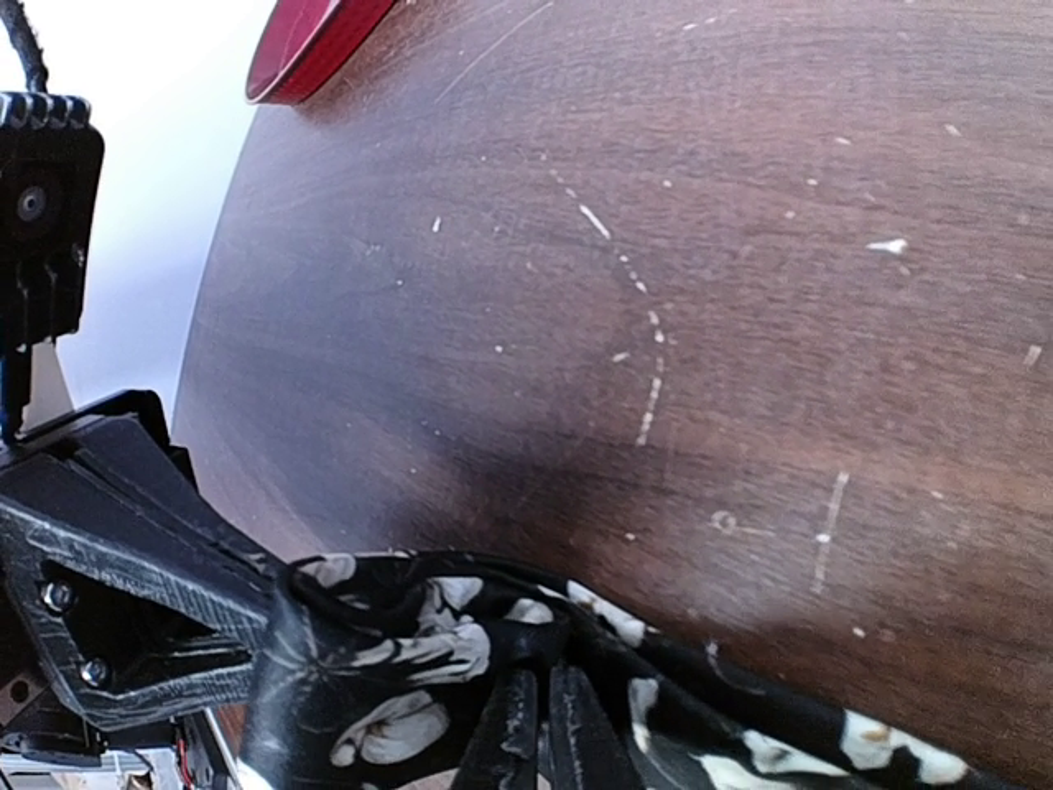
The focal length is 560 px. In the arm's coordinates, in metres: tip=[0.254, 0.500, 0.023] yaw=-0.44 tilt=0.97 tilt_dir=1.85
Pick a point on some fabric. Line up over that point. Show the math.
Fabric: pixel (407, 667)
Going straight down, the gripper lands at: (543, 692)
Error right in the picture ~ 0.000 m
Error up in the picture ~ 0.009 m
Picture right, in the arm's axes = (cos(yaw), sin(yaw)) = (cos(-0.44), sin(-0.44)) = (0.905, -0.426)
Picture up, in the arm's axes = (-sin(yaw), cos(yaw)) = (0.426, 0.905)
Move = error right * picture right + error up * picture up = 0.000 * (0.905, -0.426) + 0.009 * (0.426, 0.905) = (0.004, 0.008) m
New position = tip + move = (0.254, 0.500) + (0.004, 0.008) = (0.258, 0.508) m
Length of the move = sqrt(0.004**2 + 0.008**2) = 0.009 m
Already lined up (within 0.02 m)? 0.009 < 0.02, so yes
